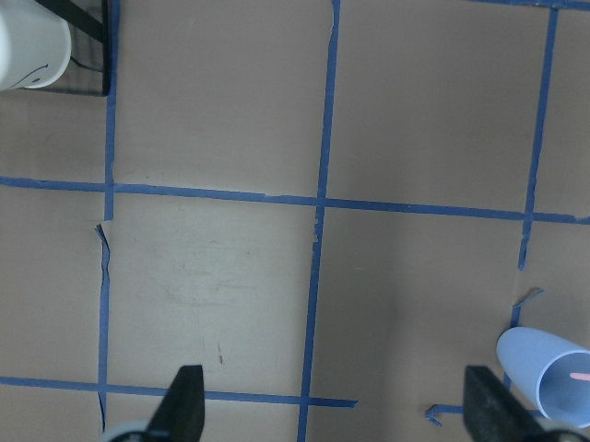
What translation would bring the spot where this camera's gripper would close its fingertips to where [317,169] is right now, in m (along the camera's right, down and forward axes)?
(0.009, -0.116, 0.324)

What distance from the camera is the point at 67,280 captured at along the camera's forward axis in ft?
1.618

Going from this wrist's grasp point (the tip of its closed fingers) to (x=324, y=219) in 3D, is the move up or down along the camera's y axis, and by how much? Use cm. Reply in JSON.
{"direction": "up", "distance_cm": 5.9}

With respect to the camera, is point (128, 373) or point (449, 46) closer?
point (449, 46)

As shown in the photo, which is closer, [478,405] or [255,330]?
[478,405]

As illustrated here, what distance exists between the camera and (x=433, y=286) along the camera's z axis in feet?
1.640

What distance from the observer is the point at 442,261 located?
0.497 meters

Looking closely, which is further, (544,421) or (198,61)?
(544,421)

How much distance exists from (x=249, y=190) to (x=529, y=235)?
32.9 centimetres

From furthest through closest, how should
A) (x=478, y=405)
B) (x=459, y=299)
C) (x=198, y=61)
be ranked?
(x=459, y=299) → (x=198, y=61) → (x=478, y=405)

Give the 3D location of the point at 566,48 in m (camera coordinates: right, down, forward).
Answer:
(0.299, -0.193, 0.475)

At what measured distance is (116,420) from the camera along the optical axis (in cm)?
51.0

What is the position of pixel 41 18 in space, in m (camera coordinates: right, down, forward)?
(-0.221, -0.173, 0.363)

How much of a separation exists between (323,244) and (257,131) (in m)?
0.149

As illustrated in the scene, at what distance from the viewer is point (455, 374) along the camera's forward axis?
0.511 metres

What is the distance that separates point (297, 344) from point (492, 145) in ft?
1.059

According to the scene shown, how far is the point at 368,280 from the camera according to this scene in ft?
1.634

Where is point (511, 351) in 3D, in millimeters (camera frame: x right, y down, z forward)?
(235, 145, 471)

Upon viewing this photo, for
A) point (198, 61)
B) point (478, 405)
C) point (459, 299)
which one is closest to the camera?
point (478, 405)

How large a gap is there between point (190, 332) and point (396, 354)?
9.67 inches

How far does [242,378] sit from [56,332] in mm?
225

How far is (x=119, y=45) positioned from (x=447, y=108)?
37.1 centimetres

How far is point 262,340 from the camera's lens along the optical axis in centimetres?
50.3

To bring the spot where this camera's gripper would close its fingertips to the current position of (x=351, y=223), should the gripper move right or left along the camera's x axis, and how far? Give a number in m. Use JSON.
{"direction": "right", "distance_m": 0.049}

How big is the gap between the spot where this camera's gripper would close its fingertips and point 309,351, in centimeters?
35.8

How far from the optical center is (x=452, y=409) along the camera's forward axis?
1.688 ft

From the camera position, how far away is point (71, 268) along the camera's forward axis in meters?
0.492
